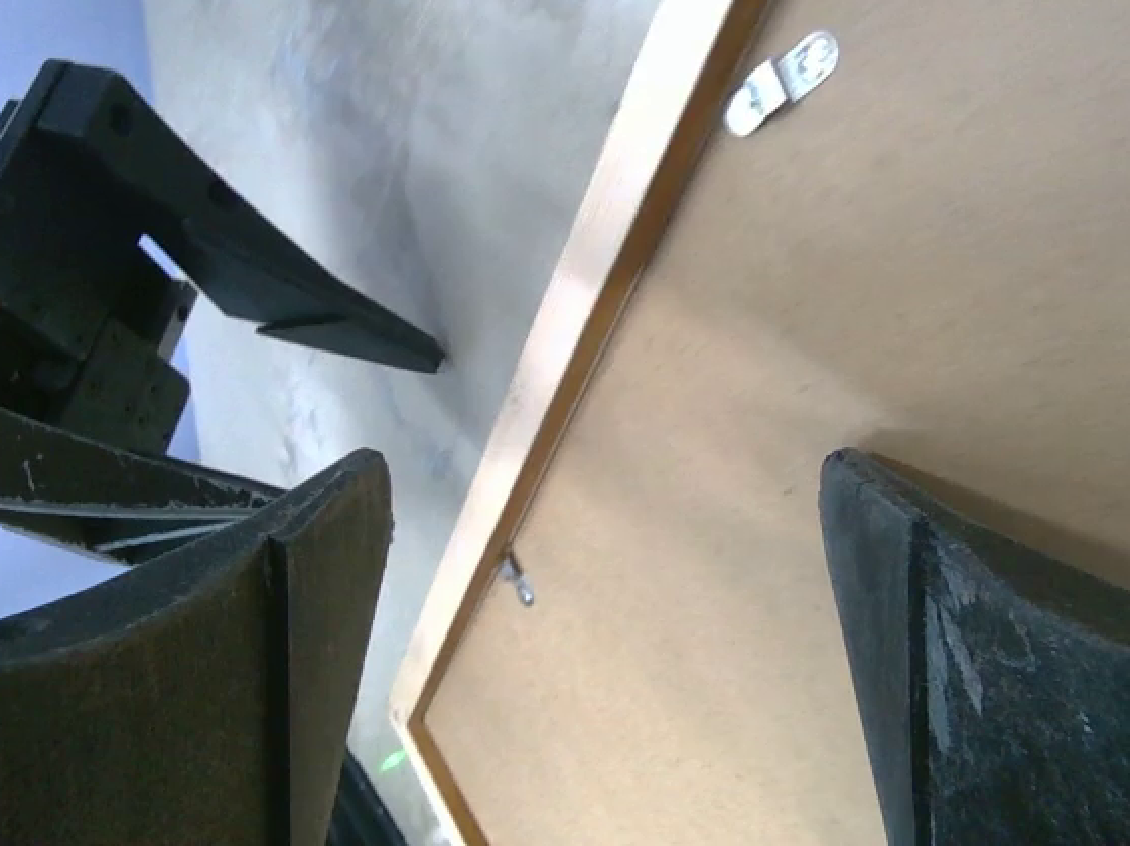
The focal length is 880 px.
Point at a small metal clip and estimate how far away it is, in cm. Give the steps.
Pixel: (784, 79)
Edge pixels: (726, 119), (836, 44)
Span in pixels = sqrt((836 - 726)^2 + (119 - 44)^2) = 133 px
Physical span ≈ 2.3 cm
Distance = focal length * physical span / span in pixels = 880 * 2.3 / 133 = 15.2 cm
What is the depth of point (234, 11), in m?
0.36
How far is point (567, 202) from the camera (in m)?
0.21
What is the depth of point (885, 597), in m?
0.12
